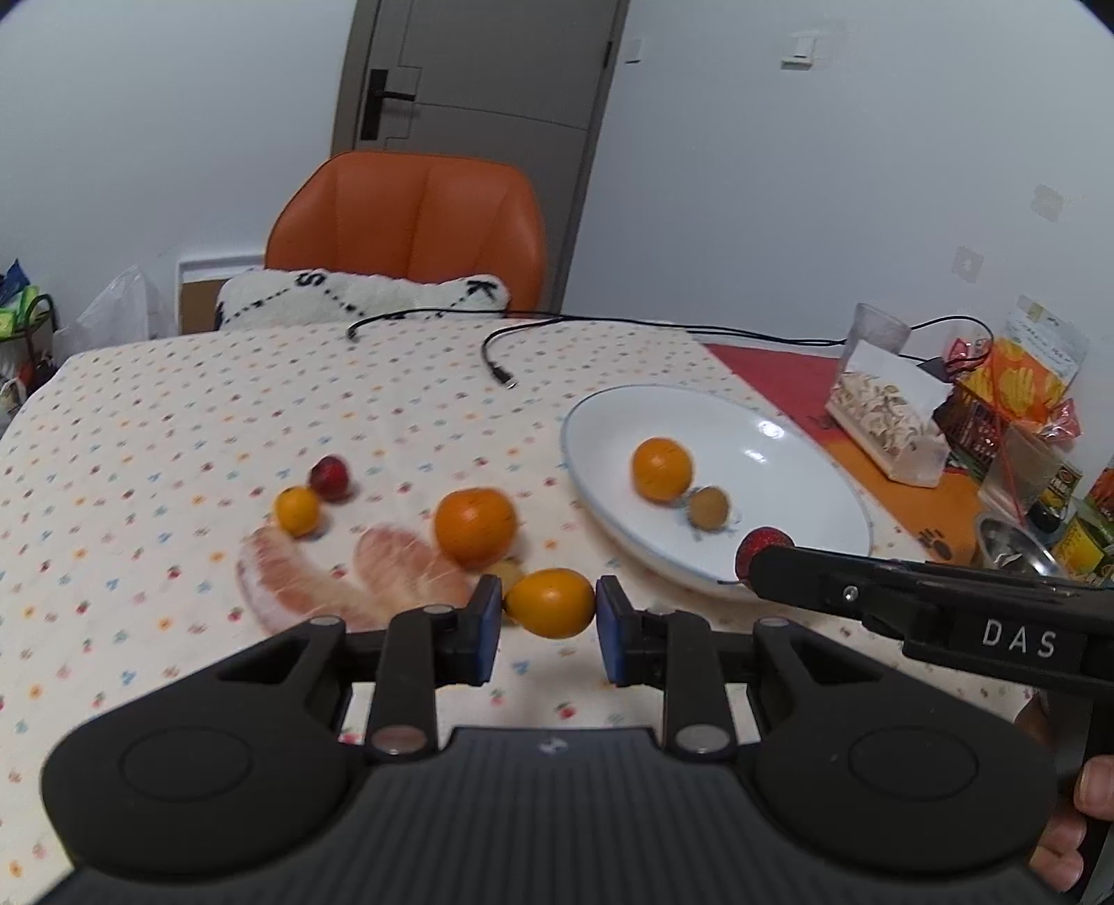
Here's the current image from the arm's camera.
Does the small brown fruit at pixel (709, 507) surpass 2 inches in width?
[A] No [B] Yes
A
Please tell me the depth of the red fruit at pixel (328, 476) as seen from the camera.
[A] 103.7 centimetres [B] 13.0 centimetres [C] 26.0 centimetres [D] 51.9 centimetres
C
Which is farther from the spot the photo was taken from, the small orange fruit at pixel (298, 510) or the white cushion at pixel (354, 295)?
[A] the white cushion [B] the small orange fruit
A
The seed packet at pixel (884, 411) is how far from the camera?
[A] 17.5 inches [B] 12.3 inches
A
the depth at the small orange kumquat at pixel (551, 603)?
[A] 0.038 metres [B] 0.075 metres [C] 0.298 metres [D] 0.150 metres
D
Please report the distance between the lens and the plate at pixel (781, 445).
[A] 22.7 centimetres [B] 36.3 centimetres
B
